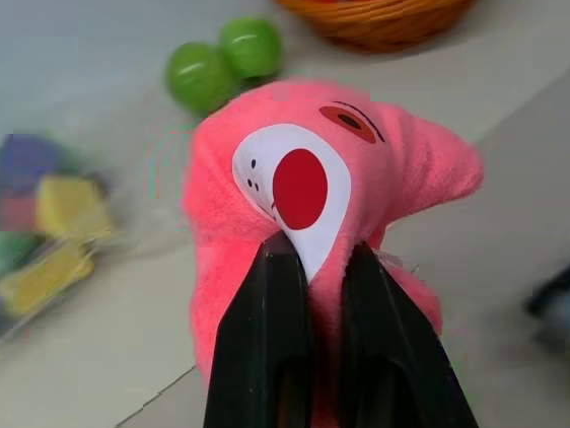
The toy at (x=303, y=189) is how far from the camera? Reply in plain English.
Roughly 0.081 meters from the viewpoint.

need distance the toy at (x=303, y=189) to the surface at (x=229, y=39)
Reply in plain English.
About 0.387 meters apart.

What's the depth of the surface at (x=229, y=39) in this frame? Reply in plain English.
It's 0.418 meters away.

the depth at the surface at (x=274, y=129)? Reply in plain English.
About 0.093 meters.

